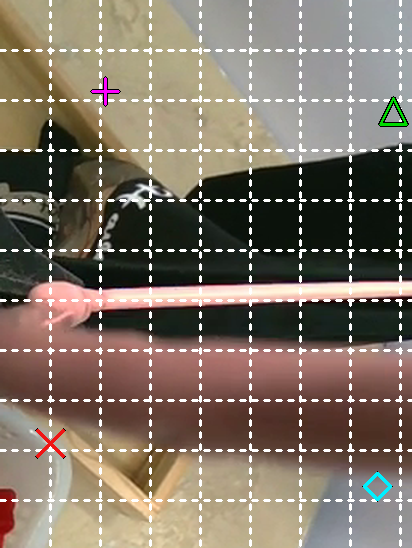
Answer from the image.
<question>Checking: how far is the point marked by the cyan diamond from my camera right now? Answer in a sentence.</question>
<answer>Measured from the camera, the point marked by the cyan diamond is 76.8 cm away.</answer>
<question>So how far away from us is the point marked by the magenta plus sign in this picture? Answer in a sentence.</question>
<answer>Looking through the camera, the point marked by the magenta plus sign is about 61.8 cm away.</answer>
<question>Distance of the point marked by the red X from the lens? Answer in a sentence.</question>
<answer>Along the camera's viewing axis, the point marked by the red X is 42.0 cm out.</answer>
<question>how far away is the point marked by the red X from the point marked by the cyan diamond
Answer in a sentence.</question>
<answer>A straight line from the point marked by the cyan diamond to the point marked by the red X would be 49.9 cm long.</answer>
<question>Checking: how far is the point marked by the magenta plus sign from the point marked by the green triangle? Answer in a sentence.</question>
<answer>The segment joining the point marked by the magenta plus sign and the point marked by the green triangle has a length of 29.9 cm.</answer>
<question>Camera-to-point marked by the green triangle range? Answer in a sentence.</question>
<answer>The camera's distance to the point marked by the green triangle comes out to 68.1 cm.</answer>
